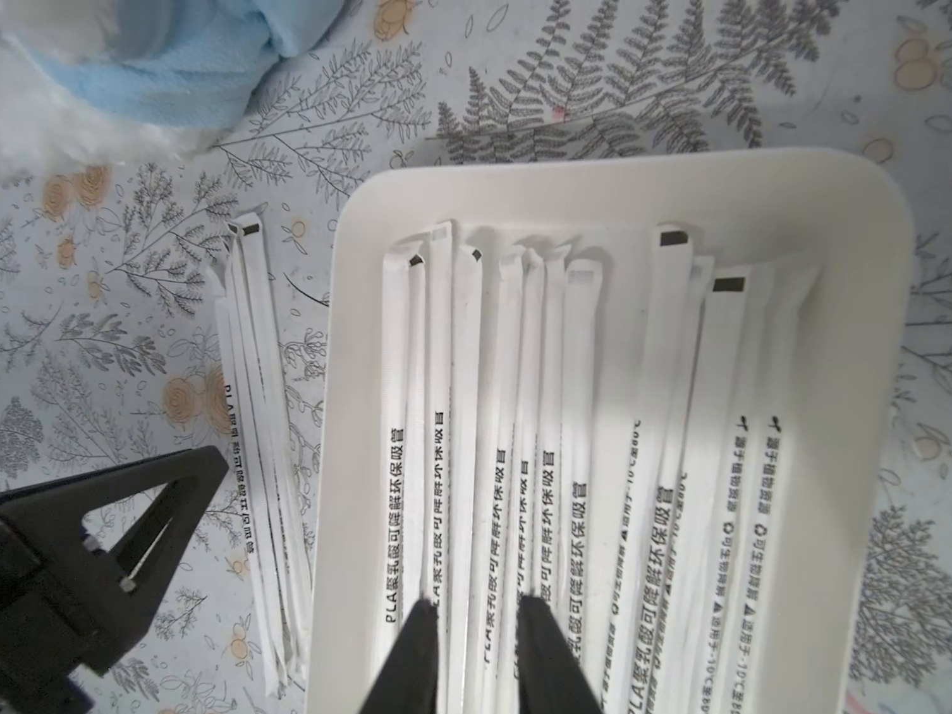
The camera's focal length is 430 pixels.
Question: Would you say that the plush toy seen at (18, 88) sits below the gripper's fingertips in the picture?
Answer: no

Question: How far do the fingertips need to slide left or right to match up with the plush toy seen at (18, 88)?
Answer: left: 19.0 centimetres

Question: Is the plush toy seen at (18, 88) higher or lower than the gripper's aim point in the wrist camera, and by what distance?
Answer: up: 11.0 centimetres

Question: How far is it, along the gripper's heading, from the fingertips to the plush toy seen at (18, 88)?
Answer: about 14.2 centimetres

